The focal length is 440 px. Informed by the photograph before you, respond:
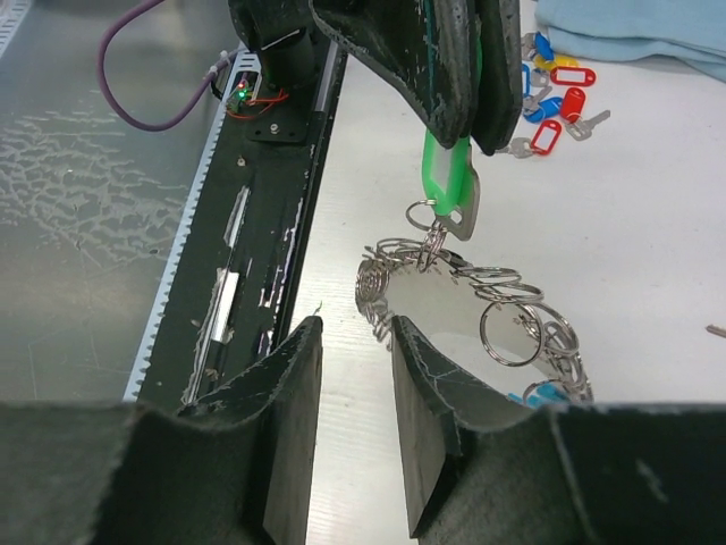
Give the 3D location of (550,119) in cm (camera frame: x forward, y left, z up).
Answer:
(47.1, -20.1, 16.5)

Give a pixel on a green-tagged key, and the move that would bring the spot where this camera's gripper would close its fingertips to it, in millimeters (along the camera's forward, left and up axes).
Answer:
(445, 170), offset (-38, -23, 43)

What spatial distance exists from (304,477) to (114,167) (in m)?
0.516

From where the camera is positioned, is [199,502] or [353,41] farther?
[353,41]

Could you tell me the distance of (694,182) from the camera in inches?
16.91

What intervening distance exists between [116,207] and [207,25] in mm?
282

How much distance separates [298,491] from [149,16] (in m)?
0.705

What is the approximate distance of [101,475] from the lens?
0.031 meters

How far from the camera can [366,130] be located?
493 millimetres

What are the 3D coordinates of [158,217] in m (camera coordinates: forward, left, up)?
(0.472, 0.219, 0.060)

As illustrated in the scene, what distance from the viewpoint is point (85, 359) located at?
41.9 cm

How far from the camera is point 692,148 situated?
1.457 feet

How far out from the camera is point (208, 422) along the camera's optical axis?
0.213 feet

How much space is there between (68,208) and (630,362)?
58.5 centimetres

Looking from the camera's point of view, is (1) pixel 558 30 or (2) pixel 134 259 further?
(1) pixel 558 30

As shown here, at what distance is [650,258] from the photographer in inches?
15.96

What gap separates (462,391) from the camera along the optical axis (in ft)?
0.277

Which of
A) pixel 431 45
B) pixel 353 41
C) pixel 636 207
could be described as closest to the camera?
pixel 431 45
